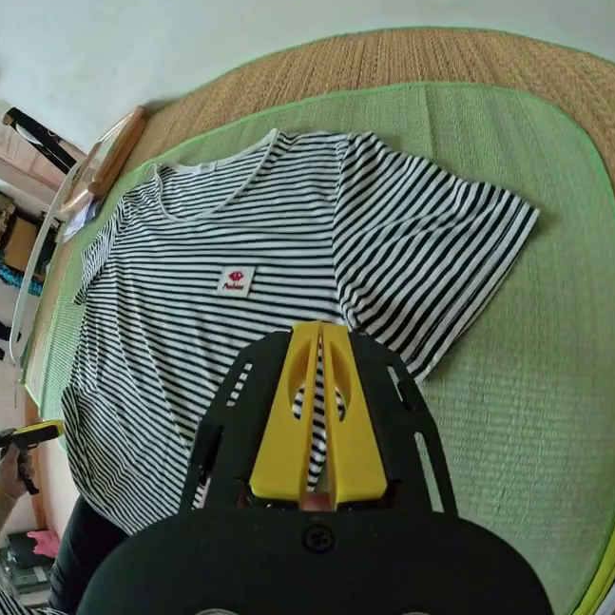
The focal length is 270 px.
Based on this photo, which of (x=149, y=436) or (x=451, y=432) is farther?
(x=149, y=436)

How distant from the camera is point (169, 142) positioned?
0.627 m

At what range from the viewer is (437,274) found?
0.820ft

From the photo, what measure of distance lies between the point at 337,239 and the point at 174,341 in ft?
0.940

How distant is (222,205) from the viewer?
1.367ft

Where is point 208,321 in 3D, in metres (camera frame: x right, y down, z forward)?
(-0.141, 0.019, 0.364)

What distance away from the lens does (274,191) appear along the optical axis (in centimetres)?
38.2

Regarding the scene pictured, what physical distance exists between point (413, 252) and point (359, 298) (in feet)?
0.252

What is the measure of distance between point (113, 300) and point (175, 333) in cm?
25.1

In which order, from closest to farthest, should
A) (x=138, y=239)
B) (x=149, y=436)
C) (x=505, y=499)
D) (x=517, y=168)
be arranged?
(x=505, y=499)
(x=517, y=168)
(x=149, y=436)
(x=138, y=239)

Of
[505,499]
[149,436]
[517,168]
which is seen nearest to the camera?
[505,499]

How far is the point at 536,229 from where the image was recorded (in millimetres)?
219

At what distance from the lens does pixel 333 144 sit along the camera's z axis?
361 millimetres

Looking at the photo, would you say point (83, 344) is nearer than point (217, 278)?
No

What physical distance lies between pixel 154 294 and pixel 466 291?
0.482 metres

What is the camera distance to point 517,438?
179mm

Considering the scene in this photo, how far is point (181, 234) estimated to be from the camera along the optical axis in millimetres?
452

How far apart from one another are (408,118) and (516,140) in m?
0.158

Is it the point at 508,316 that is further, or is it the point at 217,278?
the point at 217,278

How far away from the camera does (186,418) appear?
33.5cm

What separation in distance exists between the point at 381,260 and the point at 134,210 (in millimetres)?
622

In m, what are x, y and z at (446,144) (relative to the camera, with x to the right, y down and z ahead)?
(0.179, -0.221, 0.289)

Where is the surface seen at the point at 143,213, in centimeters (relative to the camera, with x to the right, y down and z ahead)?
(-38.8, -22.8, 54.7)
